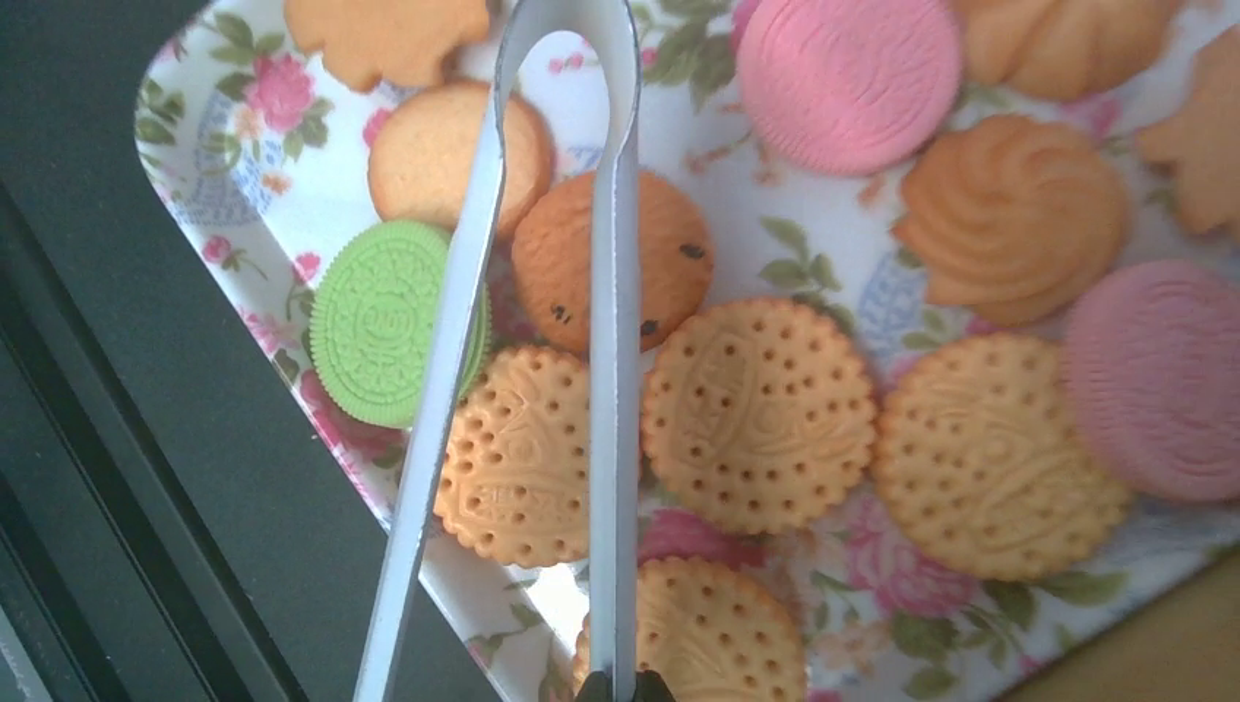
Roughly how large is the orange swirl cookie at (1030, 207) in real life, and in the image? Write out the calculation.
Real span ≈ 3.8 cm
Opposite edges: (923, 261), (1112, 167)
Span in the image = √((1112 − 923)² + (261 − 167)²) = 211 px
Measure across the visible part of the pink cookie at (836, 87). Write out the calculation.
Real span ≈ 4.3 cm
Opposite edges: (740, 87), (958, 87)
Span in the image = 958 − 740 = 218 px
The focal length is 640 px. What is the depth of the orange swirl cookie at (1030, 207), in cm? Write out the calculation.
Distance = focal length × real span ÷ span in the image = 640 × 3.8 ÷ 211 = 11.5 cm
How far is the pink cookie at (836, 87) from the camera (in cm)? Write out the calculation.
Distance = focal length × real span ÷ span in the image = 640 × 4.3 ÷ 218 = 12.6 cm
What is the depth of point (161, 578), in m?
0.160
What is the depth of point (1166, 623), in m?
0.110
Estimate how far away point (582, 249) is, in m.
0.135
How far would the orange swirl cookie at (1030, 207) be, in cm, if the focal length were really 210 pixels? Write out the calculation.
Distance = focal length × real span ÷ span in the image = 210 × 3.8 ÷ 211 = 3.8 cm
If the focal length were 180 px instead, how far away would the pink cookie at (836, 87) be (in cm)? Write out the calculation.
Distance = focal length × real span ÷ span in the image = 180 × 4.3 ÷ 218 = 3.6 cm
